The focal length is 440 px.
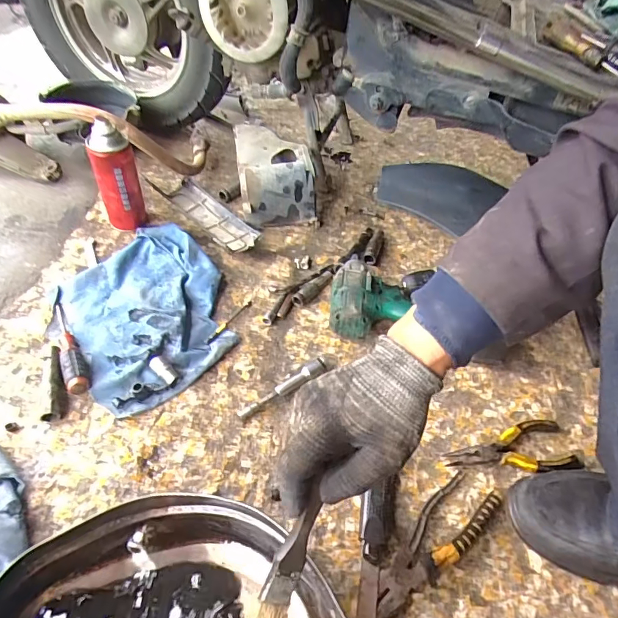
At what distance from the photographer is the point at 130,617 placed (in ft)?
1.264

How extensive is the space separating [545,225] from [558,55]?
1.337 feet

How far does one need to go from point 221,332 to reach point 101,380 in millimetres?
158

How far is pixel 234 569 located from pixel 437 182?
2.264 ft

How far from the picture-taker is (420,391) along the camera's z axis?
289 mm

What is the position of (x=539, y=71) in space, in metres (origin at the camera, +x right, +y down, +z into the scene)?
(0.268, -0.276, 0.515)

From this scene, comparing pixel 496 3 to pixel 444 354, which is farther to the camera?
pixel 496 3

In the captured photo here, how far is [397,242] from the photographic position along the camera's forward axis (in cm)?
78.0

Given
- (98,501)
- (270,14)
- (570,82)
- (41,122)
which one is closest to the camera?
(98,501)

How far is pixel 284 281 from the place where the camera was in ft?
2.252

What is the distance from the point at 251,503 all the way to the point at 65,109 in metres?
0.640

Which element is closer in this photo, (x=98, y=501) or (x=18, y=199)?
(x=98, y=501)

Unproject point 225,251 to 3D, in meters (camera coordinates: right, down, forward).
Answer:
(-0.134, -0.093, 0.713)

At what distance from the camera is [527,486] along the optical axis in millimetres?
478

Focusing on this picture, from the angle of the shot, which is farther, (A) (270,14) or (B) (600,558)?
(A) (270,14)

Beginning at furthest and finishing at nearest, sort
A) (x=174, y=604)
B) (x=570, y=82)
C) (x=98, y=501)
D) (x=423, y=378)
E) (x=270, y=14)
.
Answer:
(x=270, y=14)
(x=570, y=82)
(x=98, y=501)
(x=174, y=604)
(x=423, y=378)

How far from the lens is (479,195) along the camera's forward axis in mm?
808

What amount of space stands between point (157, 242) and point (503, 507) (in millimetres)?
582

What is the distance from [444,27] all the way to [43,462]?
654 millimetres

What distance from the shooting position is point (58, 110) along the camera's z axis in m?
0.687

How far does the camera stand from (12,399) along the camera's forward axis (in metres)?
0.519

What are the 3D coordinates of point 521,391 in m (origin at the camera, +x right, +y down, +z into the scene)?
(0.286, 0.111, 0.595)

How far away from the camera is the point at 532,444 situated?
0.543 m
